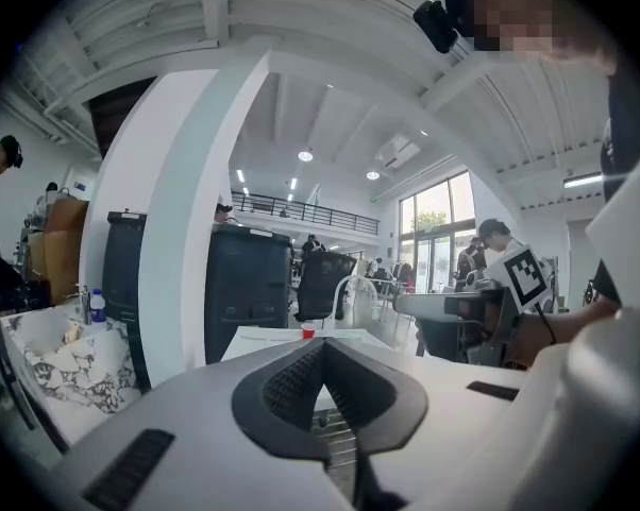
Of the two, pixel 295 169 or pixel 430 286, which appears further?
pixel 295 169

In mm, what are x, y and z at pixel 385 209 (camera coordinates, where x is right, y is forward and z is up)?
(3040, 7016, 2136)

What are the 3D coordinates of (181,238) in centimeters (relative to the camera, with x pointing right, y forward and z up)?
(-51.7, 48.7, 6.4)

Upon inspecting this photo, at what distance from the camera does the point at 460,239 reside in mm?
4002

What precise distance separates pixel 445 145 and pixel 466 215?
2159 millimetres

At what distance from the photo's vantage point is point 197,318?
611 mm

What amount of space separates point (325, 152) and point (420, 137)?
3442 millimetres

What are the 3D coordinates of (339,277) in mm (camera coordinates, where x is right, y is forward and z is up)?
(176, 1420, -201)

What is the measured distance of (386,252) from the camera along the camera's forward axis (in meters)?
6.63

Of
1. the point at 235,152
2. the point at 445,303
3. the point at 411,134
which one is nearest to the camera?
the point at 445,303

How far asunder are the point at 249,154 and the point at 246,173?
2.566 feet

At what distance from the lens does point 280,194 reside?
257.60 inches

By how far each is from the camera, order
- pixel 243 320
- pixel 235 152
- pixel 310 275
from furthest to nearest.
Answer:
pixel 235 152 > pixel 310 275 > pixel 243 320

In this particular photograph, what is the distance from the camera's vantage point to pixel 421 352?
3.096 ft

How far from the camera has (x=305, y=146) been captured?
5465 millimetres

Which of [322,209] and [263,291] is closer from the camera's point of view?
[263,291]

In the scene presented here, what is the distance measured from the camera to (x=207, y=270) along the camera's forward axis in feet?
2.53

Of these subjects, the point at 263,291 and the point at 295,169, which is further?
the point at 295,169

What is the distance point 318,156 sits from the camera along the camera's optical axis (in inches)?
231.21

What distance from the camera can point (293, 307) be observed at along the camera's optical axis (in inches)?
53.27

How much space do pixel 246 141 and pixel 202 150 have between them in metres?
6.41

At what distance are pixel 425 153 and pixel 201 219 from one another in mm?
6577

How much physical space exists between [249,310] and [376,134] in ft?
19.97
